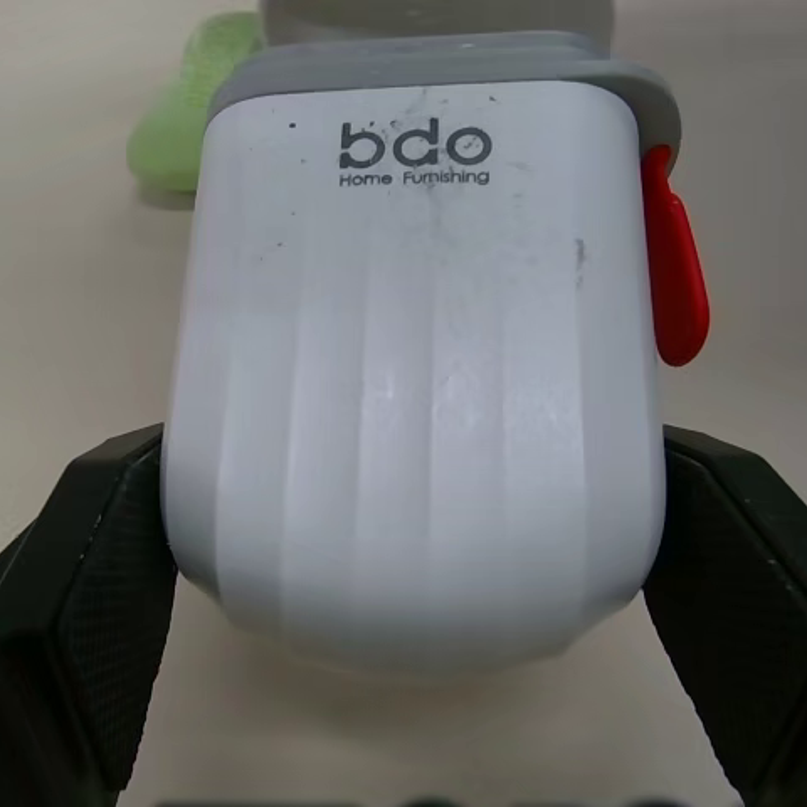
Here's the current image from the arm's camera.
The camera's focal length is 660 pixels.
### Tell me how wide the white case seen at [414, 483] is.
approximately 2.2 inches

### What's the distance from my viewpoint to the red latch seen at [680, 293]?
approximately 3.6 inches

